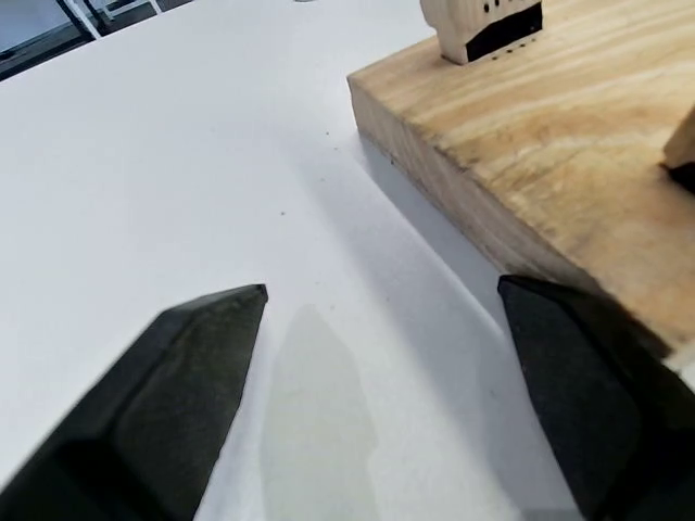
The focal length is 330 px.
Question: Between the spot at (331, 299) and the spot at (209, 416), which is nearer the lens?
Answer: The spot at (209, 416)

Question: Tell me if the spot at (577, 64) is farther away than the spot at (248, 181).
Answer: No

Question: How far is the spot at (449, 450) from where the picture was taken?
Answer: ~8.2 cm

